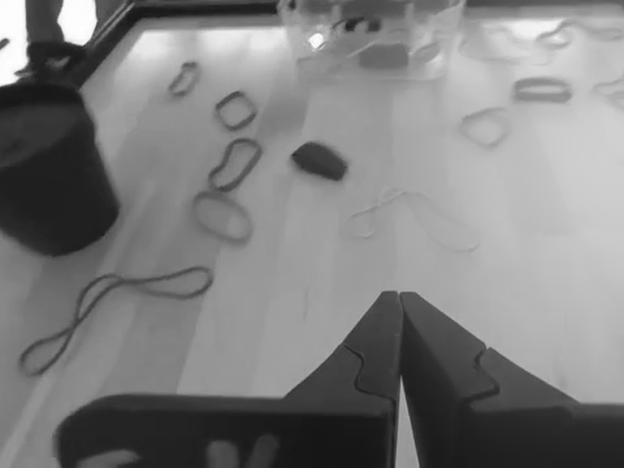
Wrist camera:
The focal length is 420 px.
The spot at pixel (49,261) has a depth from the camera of 14.0 in.
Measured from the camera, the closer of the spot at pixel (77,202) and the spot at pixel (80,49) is the spot at pixel (77,202).
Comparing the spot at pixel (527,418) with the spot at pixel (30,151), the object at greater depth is the spot at pixel (30,151).
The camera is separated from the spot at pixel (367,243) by 13.0 in.
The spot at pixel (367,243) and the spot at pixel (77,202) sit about 8.7 in from each other.
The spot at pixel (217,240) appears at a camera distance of 13.8 in.
